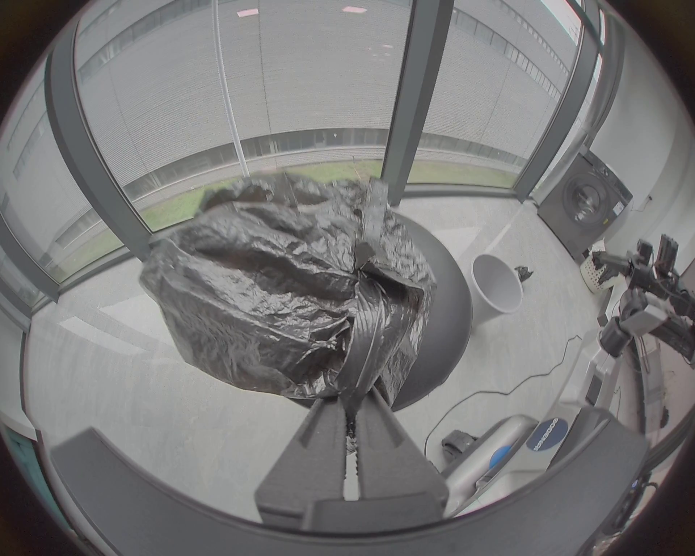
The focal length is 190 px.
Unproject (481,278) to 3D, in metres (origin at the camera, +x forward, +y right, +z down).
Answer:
(0.583, 0.475, 0.001)

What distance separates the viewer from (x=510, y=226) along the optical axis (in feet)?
3.370

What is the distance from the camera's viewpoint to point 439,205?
3.466 feet

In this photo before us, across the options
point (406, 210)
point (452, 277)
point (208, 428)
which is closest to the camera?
point (452, 277)

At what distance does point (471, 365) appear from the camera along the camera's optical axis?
23.13 inches

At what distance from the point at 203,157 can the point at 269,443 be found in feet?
3.552

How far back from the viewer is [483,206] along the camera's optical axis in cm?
112.1

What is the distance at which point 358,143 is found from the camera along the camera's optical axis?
0.756 m

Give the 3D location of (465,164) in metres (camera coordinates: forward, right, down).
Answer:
(1.001, 0.778, -0.750)

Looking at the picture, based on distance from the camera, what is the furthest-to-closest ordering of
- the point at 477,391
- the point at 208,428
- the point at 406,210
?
the point at 406,210, the point at 477,391, the point at 208,428

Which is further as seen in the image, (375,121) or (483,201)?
(483,201)

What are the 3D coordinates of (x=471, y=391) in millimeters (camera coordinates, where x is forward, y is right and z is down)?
(535, 443, 406)

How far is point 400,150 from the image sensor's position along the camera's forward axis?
2.250 feet

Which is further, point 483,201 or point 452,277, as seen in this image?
point 483,201

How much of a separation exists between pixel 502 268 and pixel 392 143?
67.6cm

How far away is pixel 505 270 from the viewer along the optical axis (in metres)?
0.521

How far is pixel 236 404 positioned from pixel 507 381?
3.168 feet

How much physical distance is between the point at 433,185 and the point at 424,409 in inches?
48.04

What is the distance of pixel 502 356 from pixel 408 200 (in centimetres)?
94.9

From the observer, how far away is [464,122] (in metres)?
0.730

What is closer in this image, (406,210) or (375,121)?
(375,121)

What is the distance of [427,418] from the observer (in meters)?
0.491

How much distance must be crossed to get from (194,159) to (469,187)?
165.7cm
